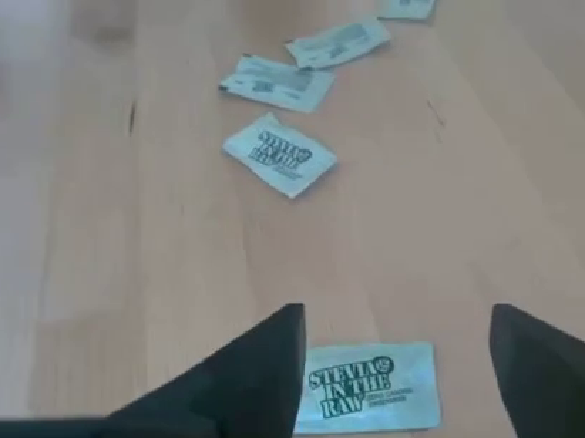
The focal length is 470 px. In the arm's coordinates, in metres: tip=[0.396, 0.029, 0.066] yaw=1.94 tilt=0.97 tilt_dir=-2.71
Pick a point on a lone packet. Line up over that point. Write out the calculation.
Lone packet: at (370, 387)
Going straight down, the gripper lands at: (410, 420)
Offset right in the image: about -0.015 m
Offset up in the image: about 0.012 m
Image right, in the arm's axes = (cos(yaw), sin(yaw)) = (cos(1.94), sin(1.94)) = (-0.361, 0.933)
Image up, in the arm's axes = (-sin(yaw), cos(yaw)) = (-0.933, -0.361)
Move = offset right * image right + offset up * image up = -0.015 * (-0.361, 0.933) + 0.012 * (-0.933, -0.361) = (-0.006, -0.018) m
New position = tip + move = (0.396, 0.029) + (-0.006, -0.018) = (0.390, 0.011) m
Distance to move = sqrt((-0.006)^2 + (-0.018)^2) = 0.019 m
Lined up to begin with (within 0.02 m)? 0.019 < 0.02, so yes
